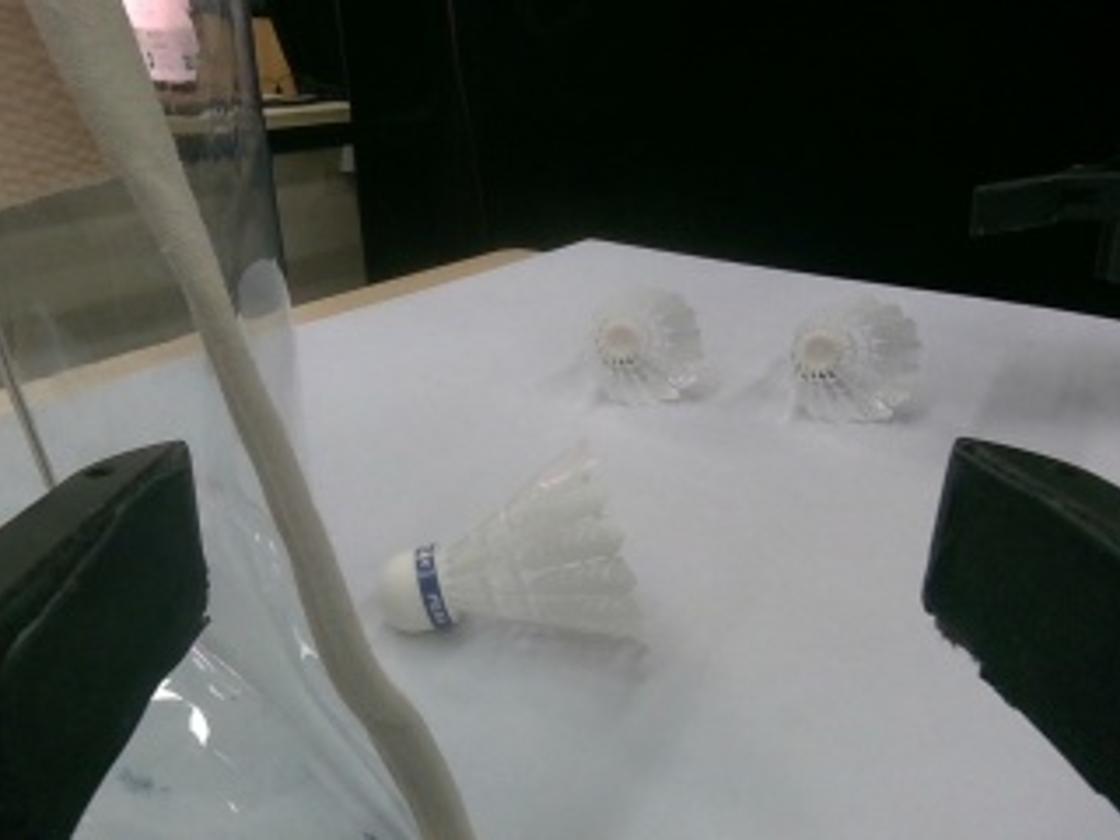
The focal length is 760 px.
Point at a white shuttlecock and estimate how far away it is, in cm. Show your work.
Location: (855, 344)
Edge pixels: (792, 358), (918, 358)
Size in the image = 918 - 792 = 126 px
Real size ~ 6.2 cm
Depth = focal length * real size / size in the image = 760 * 6.2 / 126 = 37.4 cm
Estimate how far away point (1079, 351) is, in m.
0.45
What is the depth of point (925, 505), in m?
0.31
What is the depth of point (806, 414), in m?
0.39
